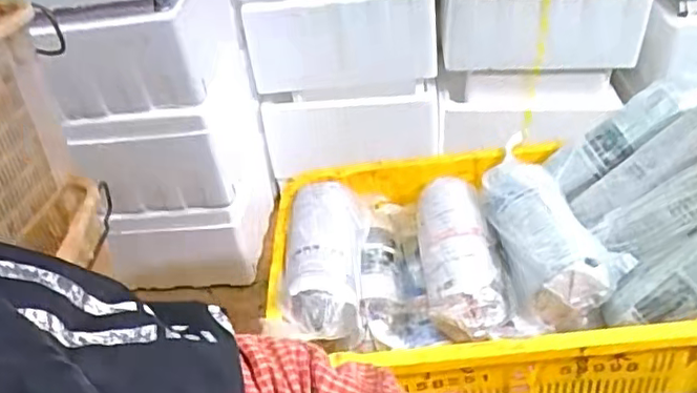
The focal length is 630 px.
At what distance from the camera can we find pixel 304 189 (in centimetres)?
110.7

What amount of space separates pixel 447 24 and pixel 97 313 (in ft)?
4.856

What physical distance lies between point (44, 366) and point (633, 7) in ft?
5.620

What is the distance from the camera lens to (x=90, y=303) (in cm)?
27.6

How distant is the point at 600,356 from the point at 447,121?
1235 millimetres

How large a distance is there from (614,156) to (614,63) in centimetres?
91.2

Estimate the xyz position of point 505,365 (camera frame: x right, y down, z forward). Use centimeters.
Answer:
(19.9, 21.4, 80.0)

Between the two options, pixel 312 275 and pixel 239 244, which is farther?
pixel 239 244

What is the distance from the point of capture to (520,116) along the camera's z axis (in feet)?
6.340

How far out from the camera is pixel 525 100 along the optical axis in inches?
74.33

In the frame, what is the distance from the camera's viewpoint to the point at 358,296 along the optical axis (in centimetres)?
94.1

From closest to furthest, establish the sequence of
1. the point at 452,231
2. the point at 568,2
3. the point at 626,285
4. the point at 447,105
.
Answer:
the point at 626,285 → the point at 452,231 → the point at 568,2 → the point at 447,105

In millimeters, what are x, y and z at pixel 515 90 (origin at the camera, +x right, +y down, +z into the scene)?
(495, -312, 1863)

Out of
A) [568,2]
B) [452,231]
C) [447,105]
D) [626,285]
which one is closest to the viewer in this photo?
[626,285]

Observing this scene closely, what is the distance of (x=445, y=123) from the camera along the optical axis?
1.957 m

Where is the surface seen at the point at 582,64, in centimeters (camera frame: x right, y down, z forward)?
(65.5, -36.9, 176.5)

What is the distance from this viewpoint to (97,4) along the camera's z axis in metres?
1.575

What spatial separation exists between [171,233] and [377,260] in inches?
42.31

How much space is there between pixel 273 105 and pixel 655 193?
1393 millimetres

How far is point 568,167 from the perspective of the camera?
1.014 metres

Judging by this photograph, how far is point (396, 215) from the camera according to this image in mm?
1123

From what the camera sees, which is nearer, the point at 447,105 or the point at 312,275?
the point at 312,275
